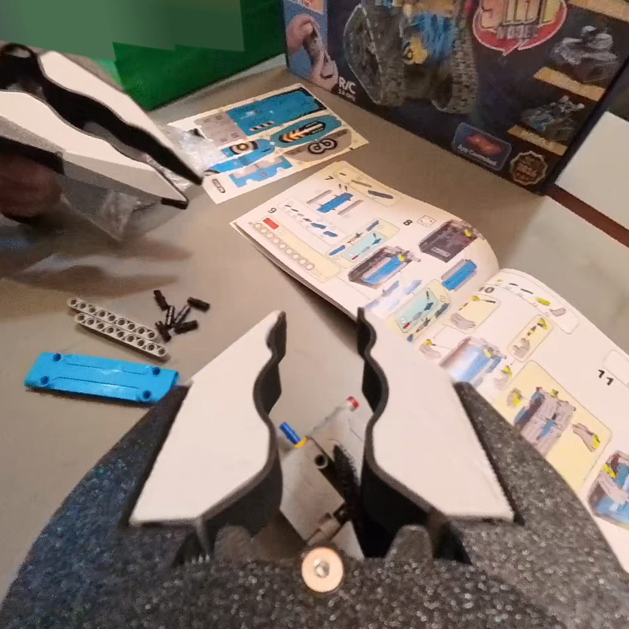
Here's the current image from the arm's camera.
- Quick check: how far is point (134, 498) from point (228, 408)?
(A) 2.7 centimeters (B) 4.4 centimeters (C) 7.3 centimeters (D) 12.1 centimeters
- (A) 2.7 centimeters
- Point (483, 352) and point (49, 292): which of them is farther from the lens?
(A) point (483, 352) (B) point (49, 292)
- (B) point (49, 292)
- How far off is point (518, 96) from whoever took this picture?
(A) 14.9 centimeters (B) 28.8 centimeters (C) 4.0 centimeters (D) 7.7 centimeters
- (B) 28.8 centimeters
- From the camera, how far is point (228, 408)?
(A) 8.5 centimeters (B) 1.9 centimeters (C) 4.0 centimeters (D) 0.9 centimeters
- (A) 8.5 centimeters
